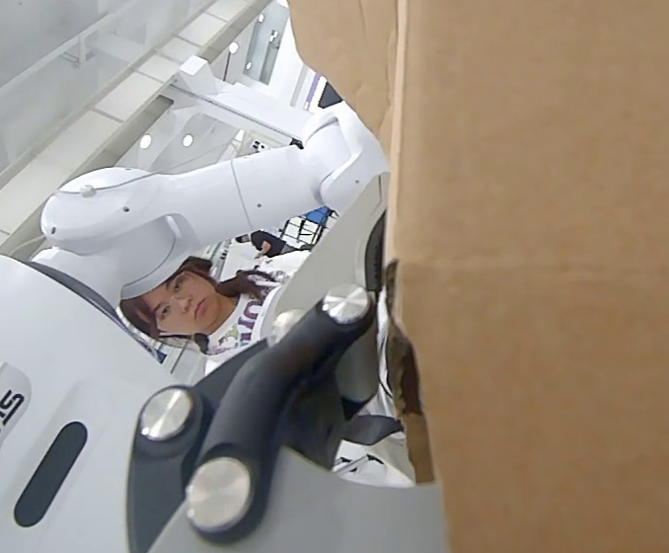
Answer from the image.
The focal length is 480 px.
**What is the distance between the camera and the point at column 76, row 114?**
about 529.4 centimeters

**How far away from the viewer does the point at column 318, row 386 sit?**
about 8.4 centimeters

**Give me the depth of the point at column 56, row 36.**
about 475.9 centimeters

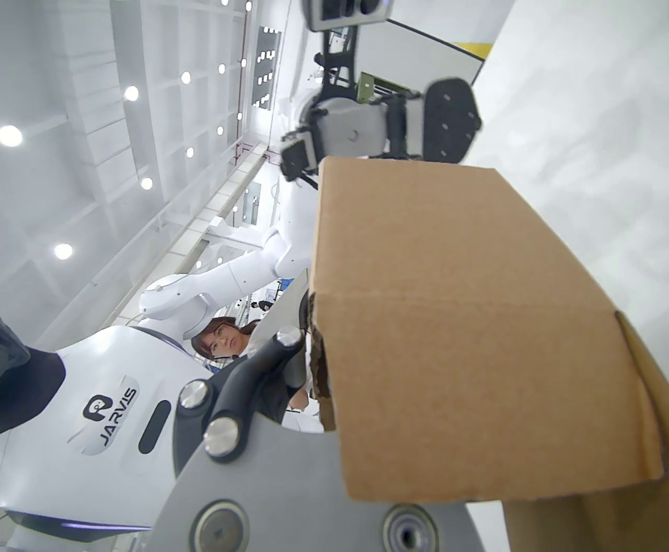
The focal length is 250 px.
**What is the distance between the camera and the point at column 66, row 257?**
about 355.3 centimeters

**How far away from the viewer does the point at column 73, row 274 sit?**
about 367.7 centimeters

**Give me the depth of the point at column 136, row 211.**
about 454.7 centimeters

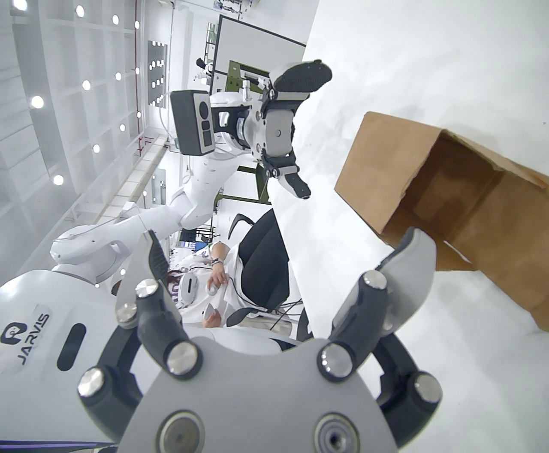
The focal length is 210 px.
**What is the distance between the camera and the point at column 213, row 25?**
about 463.3 centimeters

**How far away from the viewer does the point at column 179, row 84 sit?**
about 571.4 centimeters

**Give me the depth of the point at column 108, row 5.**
about 410.5 centimeters

